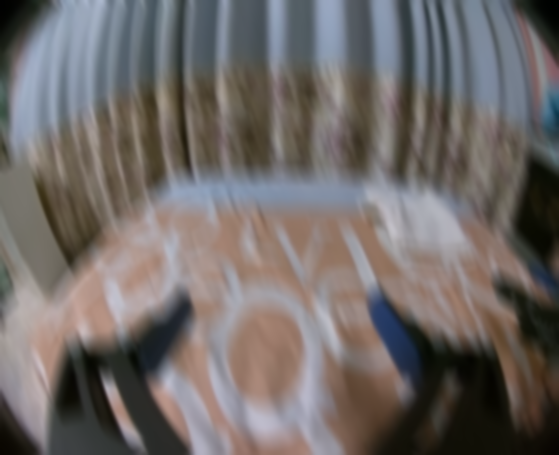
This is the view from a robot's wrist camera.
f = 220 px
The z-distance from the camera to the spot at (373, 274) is 12.1 inches.
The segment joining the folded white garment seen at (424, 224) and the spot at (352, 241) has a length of 6.2 inches.
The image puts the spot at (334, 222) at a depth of 17.2 inches.
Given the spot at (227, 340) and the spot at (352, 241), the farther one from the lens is the spot at (352, 241).
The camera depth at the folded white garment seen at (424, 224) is 14.0 inches.
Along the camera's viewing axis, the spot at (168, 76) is 24.4 inches out.
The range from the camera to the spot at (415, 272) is 11.9 inches.
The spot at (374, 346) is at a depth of 7.9 inches.
